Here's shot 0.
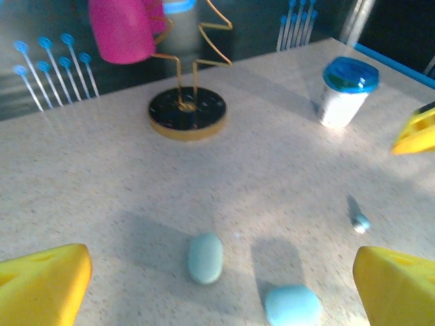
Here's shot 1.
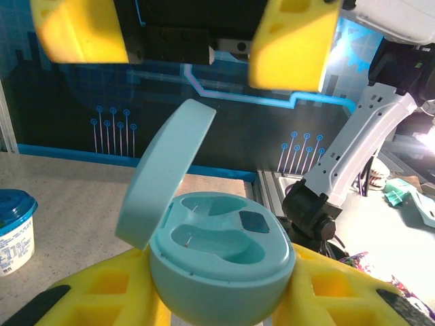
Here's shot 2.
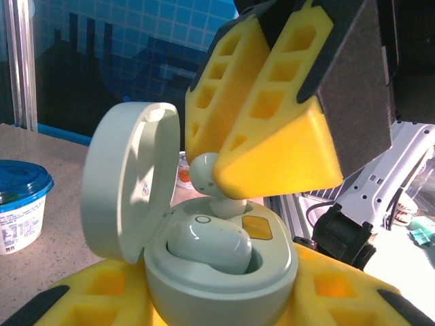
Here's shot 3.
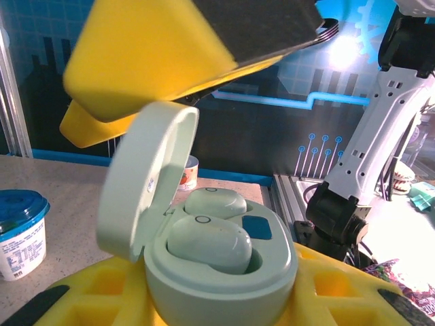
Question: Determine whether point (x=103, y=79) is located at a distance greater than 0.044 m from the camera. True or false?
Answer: True

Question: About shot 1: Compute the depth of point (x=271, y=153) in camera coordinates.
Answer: 0.759 m

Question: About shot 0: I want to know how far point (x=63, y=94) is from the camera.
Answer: 0.533 m

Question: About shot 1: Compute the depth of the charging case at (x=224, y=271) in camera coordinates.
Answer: 0.059 m

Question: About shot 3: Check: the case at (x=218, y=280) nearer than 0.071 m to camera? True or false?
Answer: True

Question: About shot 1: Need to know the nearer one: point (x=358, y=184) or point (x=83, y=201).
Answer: Point (x=83, y=201)

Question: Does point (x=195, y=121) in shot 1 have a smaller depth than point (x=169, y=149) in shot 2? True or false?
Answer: True

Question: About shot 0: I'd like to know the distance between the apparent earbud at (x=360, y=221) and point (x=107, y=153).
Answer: 0.414 m

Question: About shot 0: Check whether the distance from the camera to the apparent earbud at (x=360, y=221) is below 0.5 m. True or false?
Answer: True

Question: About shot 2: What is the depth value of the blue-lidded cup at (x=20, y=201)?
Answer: 0.331 m

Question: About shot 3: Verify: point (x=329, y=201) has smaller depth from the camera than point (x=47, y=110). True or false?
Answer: True

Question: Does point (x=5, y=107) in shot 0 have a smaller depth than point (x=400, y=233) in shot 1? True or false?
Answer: True

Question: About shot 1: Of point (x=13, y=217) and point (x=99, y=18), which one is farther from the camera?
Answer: Point (x=13, y=217)

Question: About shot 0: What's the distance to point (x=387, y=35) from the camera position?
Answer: 0.763 m

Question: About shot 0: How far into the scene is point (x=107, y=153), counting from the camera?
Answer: 0.457 m

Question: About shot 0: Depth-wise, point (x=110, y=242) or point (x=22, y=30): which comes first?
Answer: Point (x=110, y=242)

